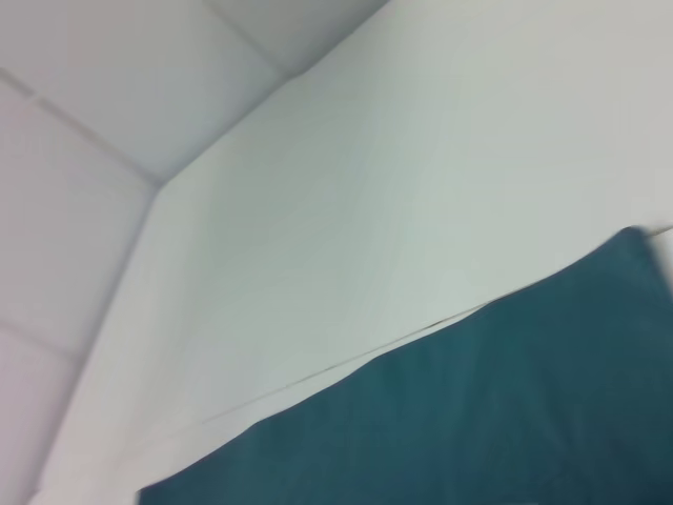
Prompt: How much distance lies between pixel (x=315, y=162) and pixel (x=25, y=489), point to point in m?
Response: around 0.594 metres

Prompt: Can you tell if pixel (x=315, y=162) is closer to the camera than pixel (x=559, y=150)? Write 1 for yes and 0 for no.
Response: 0

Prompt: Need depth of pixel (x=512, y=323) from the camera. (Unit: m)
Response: around 0.412 metres

